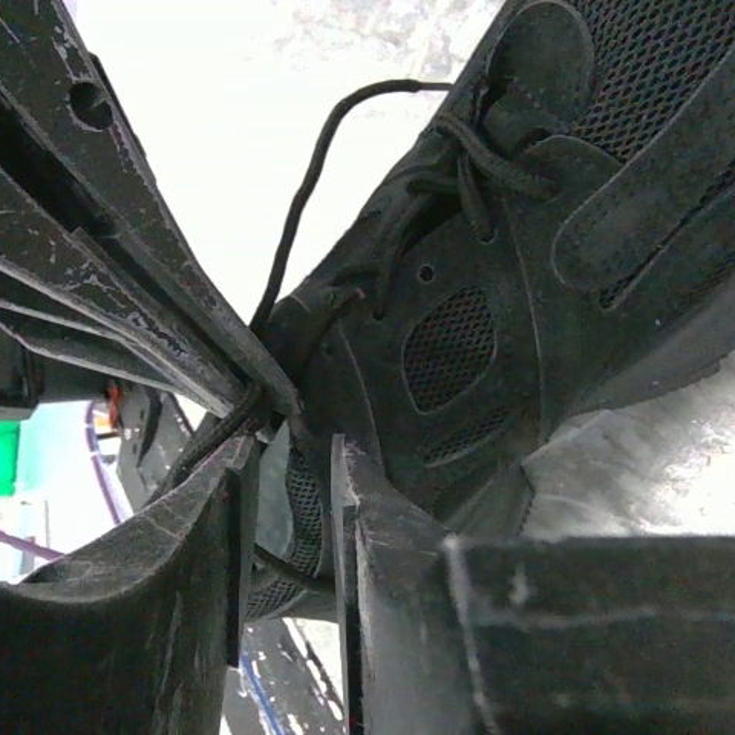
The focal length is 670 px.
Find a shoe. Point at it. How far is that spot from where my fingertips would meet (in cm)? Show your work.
Where the fingertips would meet: at (295, 448), depth: about 14.9 cm
Shoe: at (668, 167), depth: about 12.3 cm
Forward = object depth - fingertip depth = 12.3 - 14.9 = -2.6 cm
Right of the fingertips: about 7.0 cm
Down from the fingertips: about -5.5 cm
Straight-line distance = sqrt(forward^2 + right^2 + down^2) = sqrt((-2.6)^2 + 7.0^2 + (-5.5)^2) = 9.3 cm
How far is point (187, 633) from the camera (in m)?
0.073
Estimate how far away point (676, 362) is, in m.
0.154
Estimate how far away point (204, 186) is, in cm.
42.3
